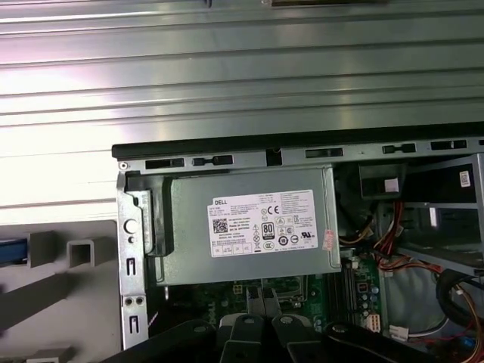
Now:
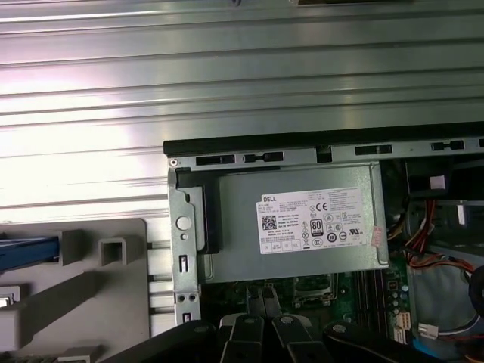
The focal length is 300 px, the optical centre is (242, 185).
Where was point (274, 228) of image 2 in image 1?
[226, 231]
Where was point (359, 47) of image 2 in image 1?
[332, 48]
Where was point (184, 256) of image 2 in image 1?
[132, 259]
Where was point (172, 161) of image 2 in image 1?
[122, 164]
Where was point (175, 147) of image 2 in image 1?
[125, 150]
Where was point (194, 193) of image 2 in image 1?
[143, 196]
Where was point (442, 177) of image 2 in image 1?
[396, 180]
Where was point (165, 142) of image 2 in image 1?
[115, 145]
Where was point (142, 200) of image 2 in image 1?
[114, 202]
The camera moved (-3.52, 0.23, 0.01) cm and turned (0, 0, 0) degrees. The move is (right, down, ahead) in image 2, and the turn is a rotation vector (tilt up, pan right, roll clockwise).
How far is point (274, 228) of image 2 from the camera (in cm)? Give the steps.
Match in image 1: (226, 231)
Lens distortion: small
Without the rotation = (226, 231) rotated by (0, 0, 0) degrees = (226, 231)
Shift in x = 226 − 274 = -48 px
Pixels from centre = 226 − 242 = -16 px
Depth = (focal length × move right − pixels from centre × move ahead) ÷ shift = (300 × (-3.52) − (-16) × 0.01) ÷ (-48) = (-1056 − (-0.16)) ÷ (-48) = -1055.84 ÷ (-48) = 22.0 cm
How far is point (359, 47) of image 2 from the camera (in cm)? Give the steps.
Match in image 1: (332, 48)
Lens distortion: small
Without the rotation = (332, 48) rotated by (0, 0, 0) degrees = (332, 48)
Shift in x = 332 − 359 = -27 px
Pixels from centre = 332 − 242 = 90 px
Depth = (focal length × move right − pixels from centre × move ahead) ÷ shift = (300 × (-3.52) − 90 × 0.01) ÷ (-27) = (-1056 − 0.9) ÷ (-27) = -1056.9 ÷ (-27) = 39.1 cm
